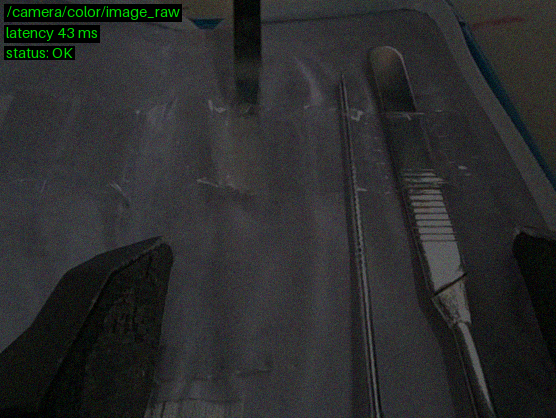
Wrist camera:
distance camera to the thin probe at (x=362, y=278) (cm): 10.0
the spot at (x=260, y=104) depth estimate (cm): 13.8
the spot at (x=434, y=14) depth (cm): 17.0
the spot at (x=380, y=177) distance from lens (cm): 11.8
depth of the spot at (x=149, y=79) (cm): 14.8
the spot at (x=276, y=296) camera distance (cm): 9.9
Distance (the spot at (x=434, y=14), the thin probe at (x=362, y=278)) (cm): 11.3
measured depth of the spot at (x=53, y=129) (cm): 13.0
